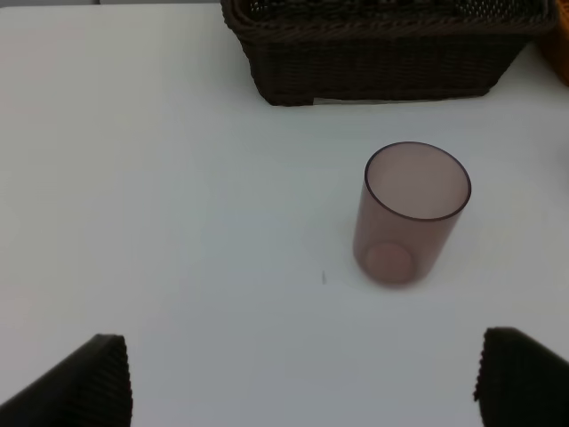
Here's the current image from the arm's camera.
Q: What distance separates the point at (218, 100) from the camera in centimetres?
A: 53.1 cm.
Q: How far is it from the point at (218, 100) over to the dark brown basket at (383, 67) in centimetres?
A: 16.2 cm.
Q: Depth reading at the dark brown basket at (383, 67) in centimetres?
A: 49.5 cm.
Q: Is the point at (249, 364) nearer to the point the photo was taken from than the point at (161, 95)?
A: Yes.
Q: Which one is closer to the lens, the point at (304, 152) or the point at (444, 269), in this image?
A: The point at (444, 269).
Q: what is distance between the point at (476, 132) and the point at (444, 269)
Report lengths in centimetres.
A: 16.5 cm.
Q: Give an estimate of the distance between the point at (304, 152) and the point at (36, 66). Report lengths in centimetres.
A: 28.9 cm.
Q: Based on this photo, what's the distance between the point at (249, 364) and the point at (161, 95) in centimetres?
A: 29.0 cm.
